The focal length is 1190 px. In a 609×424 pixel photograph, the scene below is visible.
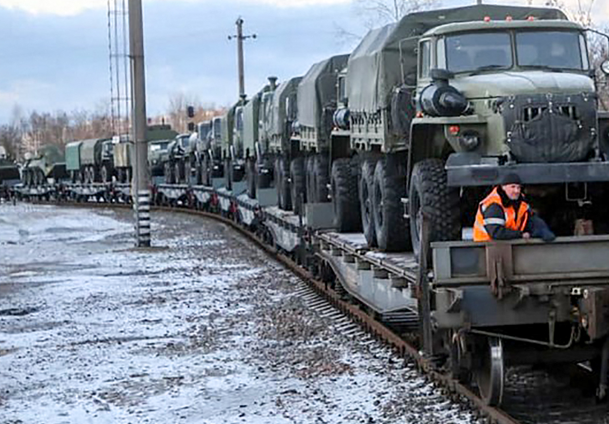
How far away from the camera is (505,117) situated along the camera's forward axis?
33.0 ft

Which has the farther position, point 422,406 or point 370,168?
point 370,168

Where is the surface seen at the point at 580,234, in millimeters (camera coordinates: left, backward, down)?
(-2927, -12733, 232)

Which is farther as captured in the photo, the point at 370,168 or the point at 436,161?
the point at 370,168

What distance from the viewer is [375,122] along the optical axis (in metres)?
12.9

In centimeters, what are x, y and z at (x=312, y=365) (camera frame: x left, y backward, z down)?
(-7, -1161, 149)

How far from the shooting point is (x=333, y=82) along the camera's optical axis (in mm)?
17336

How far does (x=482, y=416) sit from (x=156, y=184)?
3897 cm

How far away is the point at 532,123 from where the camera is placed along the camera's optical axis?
9.97 m

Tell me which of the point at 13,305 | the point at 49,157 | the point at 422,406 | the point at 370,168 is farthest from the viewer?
the point at 49,157

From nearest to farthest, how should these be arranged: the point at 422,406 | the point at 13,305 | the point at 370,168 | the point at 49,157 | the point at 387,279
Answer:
the point at 422,406, the point at 387,279, the point at 370,168, the point at 13,305, the point at 49,157

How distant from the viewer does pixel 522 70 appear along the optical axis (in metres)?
11.1

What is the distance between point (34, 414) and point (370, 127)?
16.8ft

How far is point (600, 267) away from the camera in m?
8.24

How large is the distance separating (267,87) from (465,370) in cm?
1647

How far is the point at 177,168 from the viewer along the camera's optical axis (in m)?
44.1

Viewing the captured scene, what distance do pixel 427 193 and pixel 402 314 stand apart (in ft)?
8.91

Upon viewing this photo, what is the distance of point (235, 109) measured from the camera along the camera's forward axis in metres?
30.0

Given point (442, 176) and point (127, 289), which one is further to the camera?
point (127, 289)

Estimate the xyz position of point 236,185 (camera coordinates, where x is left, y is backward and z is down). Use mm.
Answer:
(1709, -29669, -665)

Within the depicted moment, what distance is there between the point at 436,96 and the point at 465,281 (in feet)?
9.32

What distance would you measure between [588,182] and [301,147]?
9461mm

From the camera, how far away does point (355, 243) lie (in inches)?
542
